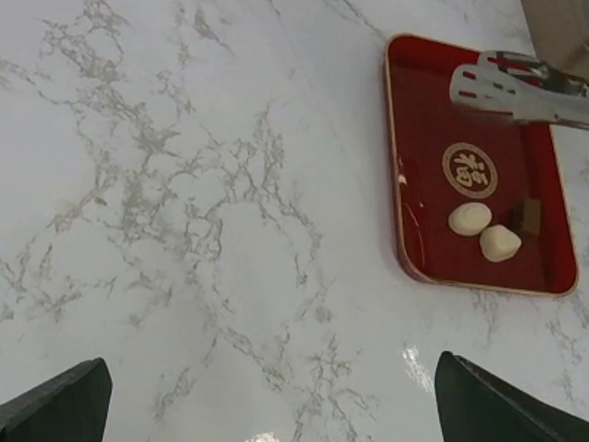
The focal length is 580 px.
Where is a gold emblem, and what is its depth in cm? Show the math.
Location: (470, 174)
Edges: (447, 149), (491, 193)
Size in the image = sqrt((491 - 447)^2 + (193 - 149)^2) = 62 px
True size: about 5.4 cm
Distance = focal length * true size / size in the image = 580 * 5.4 / 62 = 50.5 cm
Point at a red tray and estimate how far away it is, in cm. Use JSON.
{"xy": [435, 140], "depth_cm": 50.5}
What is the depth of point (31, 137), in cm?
39.9
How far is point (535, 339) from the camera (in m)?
0.471
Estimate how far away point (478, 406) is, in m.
0.118
